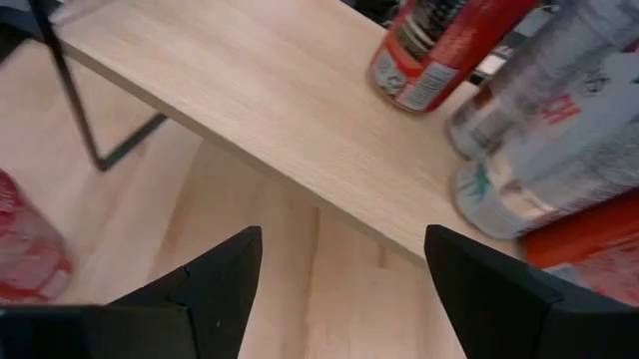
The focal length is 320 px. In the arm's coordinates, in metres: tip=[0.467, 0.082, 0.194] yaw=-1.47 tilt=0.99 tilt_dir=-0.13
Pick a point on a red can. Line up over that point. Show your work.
Red can: at (36, 268)
Spot straight below the gripper: (250, 329)
Gap right in the picture ~ -0.141 m
Gap up in the picture ~ 0.016 m
Picture right, in the arm's axes = (cos(yaw), sin(yaw)) = (cos(-1.47), sin(-1.47)) = (0.101, -0.995)
Picture up, in the arm's axes = (-sin(yaw), cos(yaw)) = (0.995, 0.101)
Move = gap right * picture right + gap up * picture up = -0.141 * (0.101, -0.995) + 0.016 * (0.995, 0.101) = (0.002, 0.142) m
Goal = tip + move = (0.467, 0.082) + (0.002, 0.142) = (0.469, 0.224) m
Distance to move = sqrt(0.002**2 + 0.142**2) = 0.142 m
Lined up before the move (within 0.02 m)? 0.142 >= 0.02, so no
